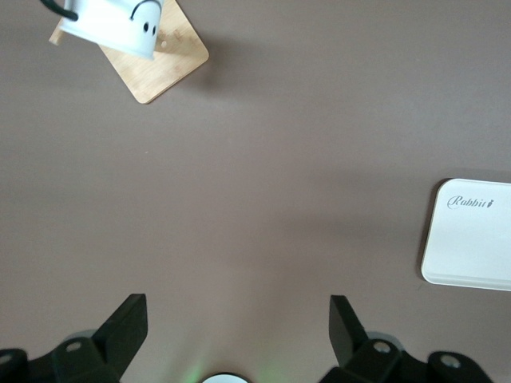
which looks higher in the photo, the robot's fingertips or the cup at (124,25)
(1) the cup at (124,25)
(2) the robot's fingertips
(1) the cup at (124,25)
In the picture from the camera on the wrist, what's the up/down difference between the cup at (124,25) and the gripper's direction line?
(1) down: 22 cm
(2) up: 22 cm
(2) up: 22 cm
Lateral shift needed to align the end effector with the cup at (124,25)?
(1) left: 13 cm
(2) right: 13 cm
(1) left: 13 cm
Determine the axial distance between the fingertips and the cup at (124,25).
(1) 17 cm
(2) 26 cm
(1) 17 cm
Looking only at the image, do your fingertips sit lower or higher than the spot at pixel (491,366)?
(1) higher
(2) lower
(1) higher
